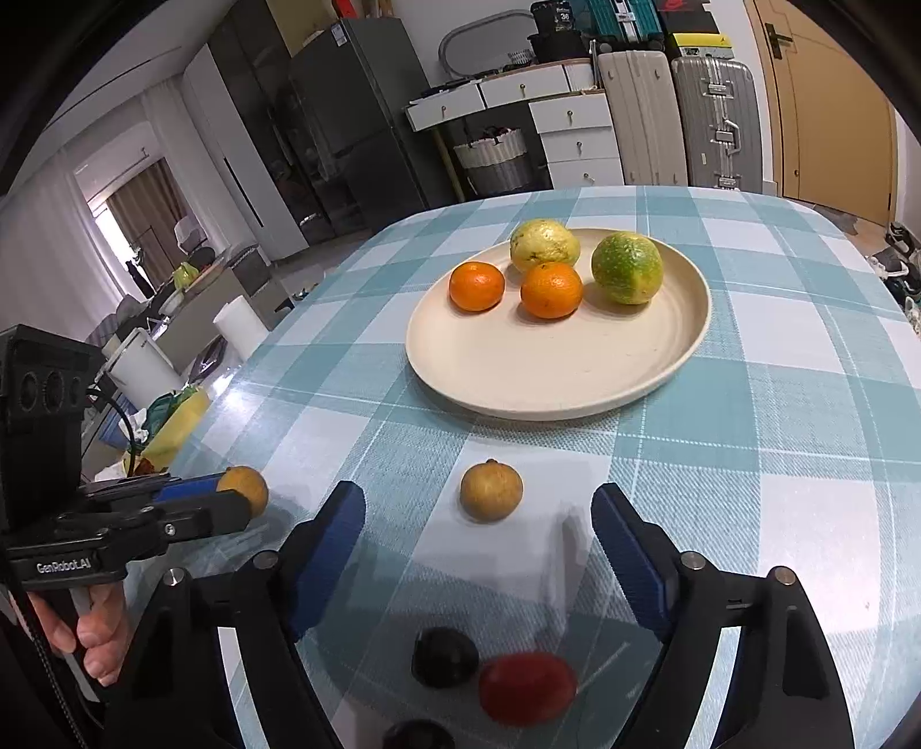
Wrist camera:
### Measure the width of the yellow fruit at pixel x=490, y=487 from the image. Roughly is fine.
3 centimeters

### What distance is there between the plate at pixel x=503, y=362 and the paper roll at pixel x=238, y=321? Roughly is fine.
53 centimeters

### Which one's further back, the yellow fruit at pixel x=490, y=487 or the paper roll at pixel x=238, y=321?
The paper roll

